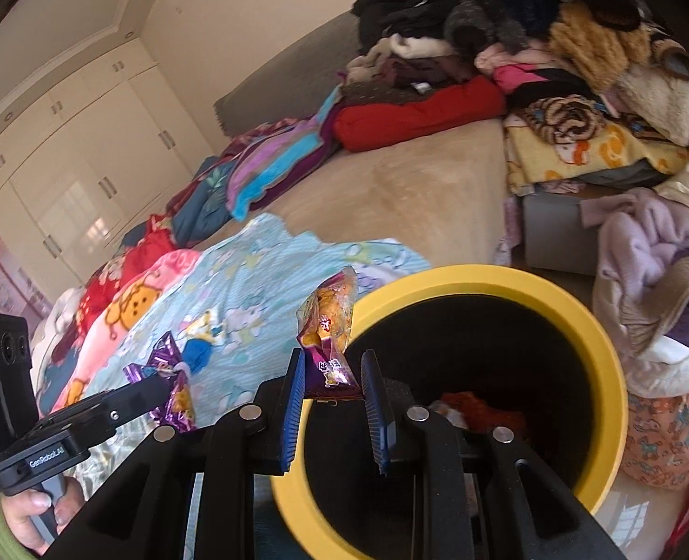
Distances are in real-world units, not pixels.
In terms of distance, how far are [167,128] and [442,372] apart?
3.25 meters

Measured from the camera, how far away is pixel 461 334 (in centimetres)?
27.6

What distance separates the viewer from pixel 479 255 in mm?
514

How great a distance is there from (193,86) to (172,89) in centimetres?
42.2

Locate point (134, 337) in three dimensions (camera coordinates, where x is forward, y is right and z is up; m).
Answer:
(0.576, -0.538, -0.143)

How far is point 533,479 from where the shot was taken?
0.152 ft

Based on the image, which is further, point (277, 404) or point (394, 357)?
point (394, 357)

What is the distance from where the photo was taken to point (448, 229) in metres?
0.44

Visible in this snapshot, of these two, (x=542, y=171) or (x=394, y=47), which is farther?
(x=394, y=47)

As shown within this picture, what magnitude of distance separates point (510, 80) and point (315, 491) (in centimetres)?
87.8

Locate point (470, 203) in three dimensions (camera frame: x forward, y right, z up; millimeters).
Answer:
(491, 240, 146)

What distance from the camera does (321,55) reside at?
1206 millimetres

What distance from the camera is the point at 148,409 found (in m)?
0.12

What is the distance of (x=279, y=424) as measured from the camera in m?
0.07

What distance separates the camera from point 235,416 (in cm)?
7.3

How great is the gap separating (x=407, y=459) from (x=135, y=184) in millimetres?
3099

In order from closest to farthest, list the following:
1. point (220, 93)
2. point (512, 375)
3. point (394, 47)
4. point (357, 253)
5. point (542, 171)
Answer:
point (512, 375)
point (357, 253)
point (542, 171)
point (394, 47)
point (220, 93)

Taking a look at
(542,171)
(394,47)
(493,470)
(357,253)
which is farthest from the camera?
(394,47)

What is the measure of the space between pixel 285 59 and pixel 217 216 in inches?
47.23

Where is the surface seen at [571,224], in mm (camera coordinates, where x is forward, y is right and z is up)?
(526, 560, 141)

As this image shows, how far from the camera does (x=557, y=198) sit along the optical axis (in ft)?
1.80

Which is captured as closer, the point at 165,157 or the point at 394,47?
the point at 394,47

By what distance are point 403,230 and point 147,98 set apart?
3.23m
